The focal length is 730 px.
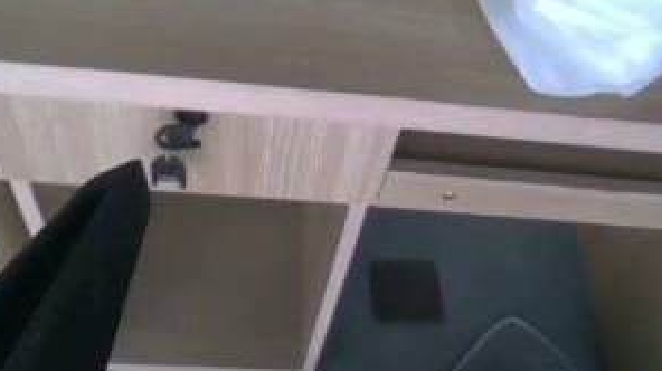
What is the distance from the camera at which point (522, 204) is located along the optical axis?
56.3 cm

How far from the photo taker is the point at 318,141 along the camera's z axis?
497 mm

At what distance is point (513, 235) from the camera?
3.737 ft

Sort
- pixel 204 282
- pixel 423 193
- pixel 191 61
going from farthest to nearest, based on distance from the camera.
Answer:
pixel 204 282 → pixel 423 193 → pixel 191 61

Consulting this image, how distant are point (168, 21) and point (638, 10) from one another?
277mm

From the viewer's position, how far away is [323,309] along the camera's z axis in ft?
2.415

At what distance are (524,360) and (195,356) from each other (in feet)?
1.541

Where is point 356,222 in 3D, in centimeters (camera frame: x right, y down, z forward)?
(2.1, 3.1, 60.4)

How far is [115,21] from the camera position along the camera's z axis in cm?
44.7

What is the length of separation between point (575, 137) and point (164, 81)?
0.866 feet

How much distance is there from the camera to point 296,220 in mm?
992

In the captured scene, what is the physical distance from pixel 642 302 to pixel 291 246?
47.5cm

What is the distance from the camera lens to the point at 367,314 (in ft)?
3.396

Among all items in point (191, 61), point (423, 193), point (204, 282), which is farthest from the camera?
point (204, 282)

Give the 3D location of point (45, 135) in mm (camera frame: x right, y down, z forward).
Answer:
(-184, -32, 481)

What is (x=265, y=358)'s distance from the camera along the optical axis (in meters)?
0.874

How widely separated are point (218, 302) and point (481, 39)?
0.535m

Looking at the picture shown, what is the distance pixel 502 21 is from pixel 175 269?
586mm

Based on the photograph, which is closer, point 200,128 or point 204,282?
point 200,128

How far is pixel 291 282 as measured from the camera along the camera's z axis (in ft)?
3.064

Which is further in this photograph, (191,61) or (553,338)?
(553,338)

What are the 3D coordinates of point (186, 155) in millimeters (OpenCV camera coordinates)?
(-97, -19, 500)

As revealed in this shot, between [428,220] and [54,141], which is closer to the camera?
[54,141]
